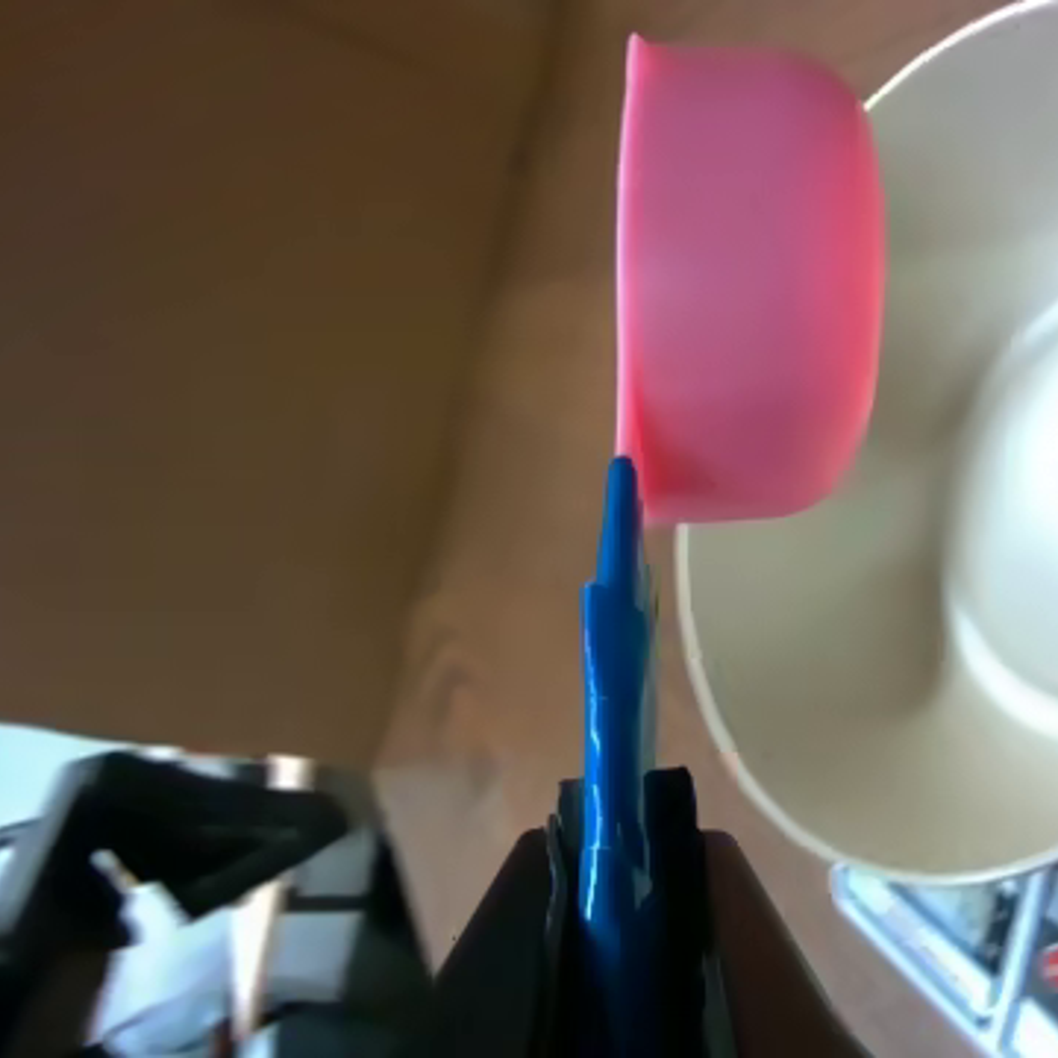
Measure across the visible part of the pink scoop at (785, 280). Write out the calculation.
True span ≈ 3.4 cm
Endpoints: (618, 280), (883, 280)
Span in the image = 883 - 618 = 265 px
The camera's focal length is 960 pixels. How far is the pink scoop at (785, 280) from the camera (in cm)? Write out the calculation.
Distance = focal length · true span / span in the image = 960 · 3.4 / 265 = 12.3 cm
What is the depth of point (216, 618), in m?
0.904
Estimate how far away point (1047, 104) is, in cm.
18.4
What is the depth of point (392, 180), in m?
0.850
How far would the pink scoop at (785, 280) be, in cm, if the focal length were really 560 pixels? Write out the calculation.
Distance = focal length · true span / span in the image = 560 · 3.4 / 265 = 7.2 cm
